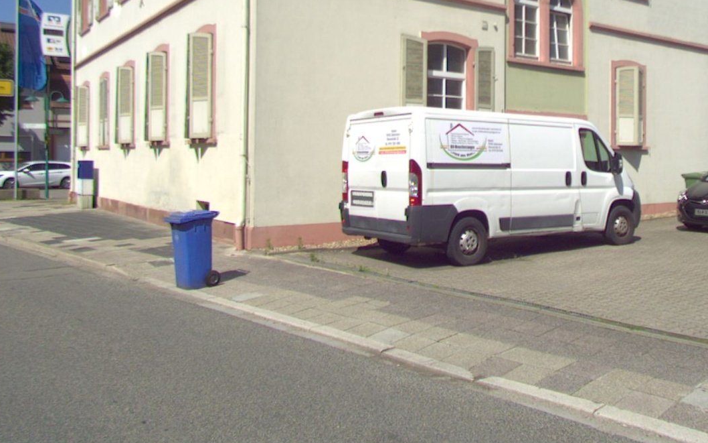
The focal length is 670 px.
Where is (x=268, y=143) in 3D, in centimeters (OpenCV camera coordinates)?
(-134, -121, 1081)

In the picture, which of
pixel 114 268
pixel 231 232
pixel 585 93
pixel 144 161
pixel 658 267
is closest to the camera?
pixel 658 267

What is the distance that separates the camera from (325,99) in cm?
1128

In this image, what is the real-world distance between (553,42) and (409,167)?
7460mm

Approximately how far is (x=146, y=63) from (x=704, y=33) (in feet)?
47.2

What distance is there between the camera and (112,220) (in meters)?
18.0

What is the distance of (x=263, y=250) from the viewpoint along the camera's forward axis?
35.8 ft

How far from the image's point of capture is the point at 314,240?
11370 millimetres

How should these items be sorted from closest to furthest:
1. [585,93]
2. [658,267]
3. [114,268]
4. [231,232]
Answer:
1. [658,267]
2. [114,268]
3. [231,232]
4. [585,93]

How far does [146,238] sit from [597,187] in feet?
27.7

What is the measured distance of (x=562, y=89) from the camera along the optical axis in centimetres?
1433

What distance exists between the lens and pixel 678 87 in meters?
16.5

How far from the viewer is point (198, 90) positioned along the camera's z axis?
1238 cm

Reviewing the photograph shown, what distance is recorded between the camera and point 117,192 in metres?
18.5

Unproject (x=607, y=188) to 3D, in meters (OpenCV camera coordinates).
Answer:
(4.27, -0.51, 10.83)

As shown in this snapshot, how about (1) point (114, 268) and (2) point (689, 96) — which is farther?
(2) point (689, 96)

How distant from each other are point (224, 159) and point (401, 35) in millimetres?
3793

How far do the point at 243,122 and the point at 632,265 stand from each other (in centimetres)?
629

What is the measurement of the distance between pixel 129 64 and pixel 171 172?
451 centimetres

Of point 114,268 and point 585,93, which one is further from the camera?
point 585,93

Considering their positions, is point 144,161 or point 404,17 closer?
point 404,17

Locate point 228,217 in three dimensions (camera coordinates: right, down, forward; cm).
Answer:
(-208, -9, 1166)

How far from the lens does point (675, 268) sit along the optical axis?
8630 mm
